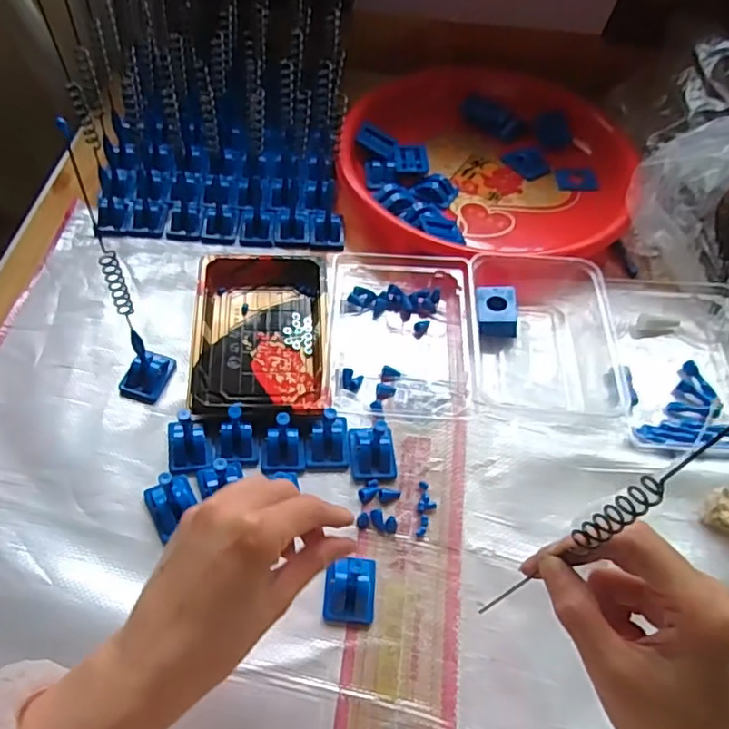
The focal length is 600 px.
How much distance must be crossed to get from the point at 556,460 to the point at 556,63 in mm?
511

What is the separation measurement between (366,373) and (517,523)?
6.74 inches

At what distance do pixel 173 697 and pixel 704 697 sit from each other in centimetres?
23.2

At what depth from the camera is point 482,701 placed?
1.215ft

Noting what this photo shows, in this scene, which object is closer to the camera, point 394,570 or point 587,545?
point 587,545

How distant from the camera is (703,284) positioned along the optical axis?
1.979 ft

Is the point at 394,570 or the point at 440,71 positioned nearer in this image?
the point at 394,570

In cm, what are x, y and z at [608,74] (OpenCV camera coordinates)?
(26.1, -31.2, 74.6)

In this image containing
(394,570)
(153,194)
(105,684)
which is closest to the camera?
(105,684)

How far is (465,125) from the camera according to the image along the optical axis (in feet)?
2.427

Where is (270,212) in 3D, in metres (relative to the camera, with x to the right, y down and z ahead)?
(-0.098, -0.148, 0.611)

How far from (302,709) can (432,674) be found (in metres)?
0.086

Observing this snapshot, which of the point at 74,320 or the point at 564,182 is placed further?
the point at 564,182

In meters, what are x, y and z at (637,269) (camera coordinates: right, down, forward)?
(0.255, -0.085, 0.629)

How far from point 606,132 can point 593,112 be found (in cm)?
3.5

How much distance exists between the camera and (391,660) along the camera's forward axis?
0.374 meters

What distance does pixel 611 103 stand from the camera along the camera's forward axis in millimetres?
733

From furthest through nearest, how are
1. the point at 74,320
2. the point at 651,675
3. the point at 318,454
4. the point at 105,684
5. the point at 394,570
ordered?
1. the point at 74,320
2. the point at 318,454
3. the point at 394,570
4. the point at 651,675
5. the point at 105,684

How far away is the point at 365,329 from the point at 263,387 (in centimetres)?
11.5

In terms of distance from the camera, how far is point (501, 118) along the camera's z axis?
2.446 feet

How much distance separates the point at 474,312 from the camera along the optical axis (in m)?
0.538

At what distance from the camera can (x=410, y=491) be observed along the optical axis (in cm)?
45.2

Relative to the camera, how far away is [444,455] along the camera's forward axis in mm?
472
